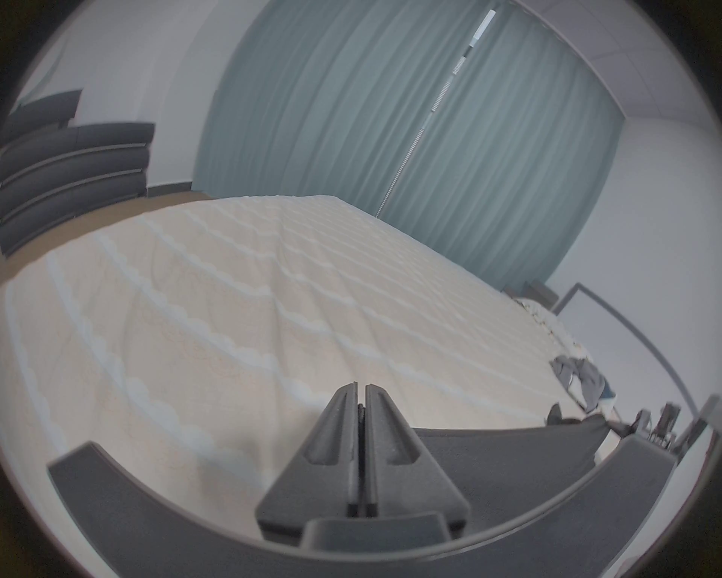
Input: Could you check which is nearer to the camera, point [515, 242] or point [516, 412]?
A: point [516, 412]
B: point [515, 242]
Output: A
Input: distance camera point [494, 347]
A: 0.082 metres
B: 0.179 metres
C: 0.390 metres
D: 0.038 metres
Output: C
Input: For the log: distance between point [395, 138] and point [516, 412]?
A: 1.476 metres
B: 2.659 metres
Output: A
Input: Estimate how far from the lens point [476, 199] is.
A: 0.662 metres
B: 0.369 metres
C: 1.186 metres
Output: C
